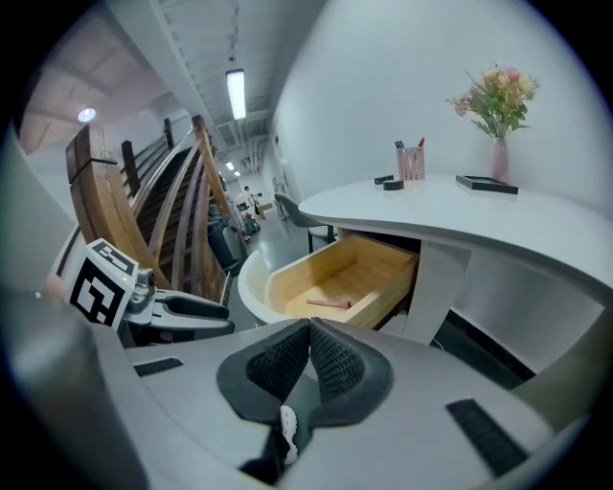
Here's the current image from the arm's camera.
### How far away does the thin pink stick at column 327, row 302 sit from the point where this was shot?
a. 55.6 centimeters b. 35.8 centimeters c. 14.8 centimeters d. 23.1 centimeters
b

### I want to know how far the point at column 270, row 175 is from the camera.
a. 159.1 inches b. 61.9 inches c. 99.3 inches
a

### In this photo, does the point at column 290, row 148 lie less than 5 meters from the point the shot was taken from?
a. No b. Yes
b

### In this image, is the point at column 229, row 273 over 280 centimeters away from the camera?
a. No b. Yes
a

